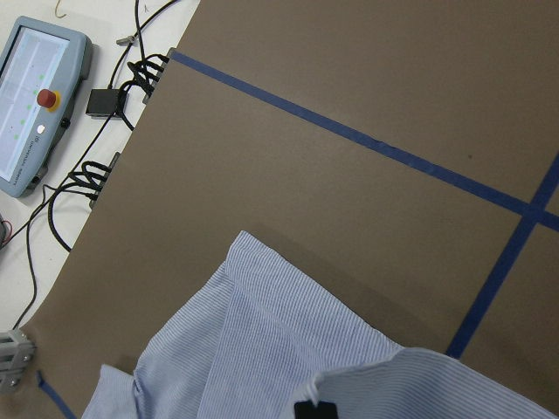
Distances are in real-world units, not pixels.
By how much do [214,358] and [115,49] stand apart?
0.552 metres

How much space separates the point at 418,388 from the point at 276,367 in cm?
12.8

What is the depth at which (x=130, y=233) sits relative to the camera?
0.448 m

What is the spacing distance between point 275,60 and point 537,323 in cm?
32.3

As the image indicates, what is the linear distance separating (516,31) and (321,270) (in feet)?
0.814

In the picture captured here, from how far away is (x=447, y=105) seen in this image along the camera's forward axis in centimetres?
33.2

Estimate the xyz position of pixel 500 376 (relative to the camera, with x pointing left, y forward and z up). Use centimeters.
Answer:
(-15.3, 28.0, -11.7)

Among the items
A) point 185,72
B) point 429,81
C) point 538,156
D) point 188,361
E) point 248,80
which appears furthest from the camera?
point 185,72

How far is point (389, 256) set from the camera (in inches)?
12.92

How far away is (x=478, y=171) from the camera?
31.3 centimetres

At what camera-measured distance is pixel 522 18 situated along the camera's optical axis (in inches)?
12.59

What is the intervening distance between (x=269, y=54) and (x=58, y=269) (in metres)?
0.480

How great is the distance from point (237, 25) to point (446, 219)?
0.301 metres

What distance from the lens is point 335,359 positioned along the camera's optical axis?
0.312 meters

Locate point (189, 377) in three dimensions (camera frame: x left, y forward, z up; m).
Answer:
(0.086, 0.378, -0.159)

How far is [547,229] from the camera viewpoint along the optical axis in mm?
286

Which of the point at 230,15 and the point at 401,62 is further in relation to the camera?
the point at 230,15

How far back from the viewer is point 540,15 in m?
0.315

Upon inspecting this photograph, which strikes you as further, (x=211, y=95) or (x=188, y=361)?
(x=211, y=95)

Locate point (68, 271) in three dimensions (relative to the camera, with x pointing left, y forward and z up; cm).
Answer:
(25.0, 47.7, -7.5)

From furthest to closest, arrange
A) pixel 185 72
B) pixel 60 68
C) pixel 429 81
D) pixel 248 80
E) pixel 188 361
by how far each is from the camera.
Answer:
pixel 60 68 → pixel 185 72 → pixel 248 80 → pixel 188 361 → pixel 429 81

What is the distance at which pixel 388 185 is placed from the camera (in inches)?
13.37

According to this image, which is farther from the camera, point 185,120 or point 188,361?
point 185,120
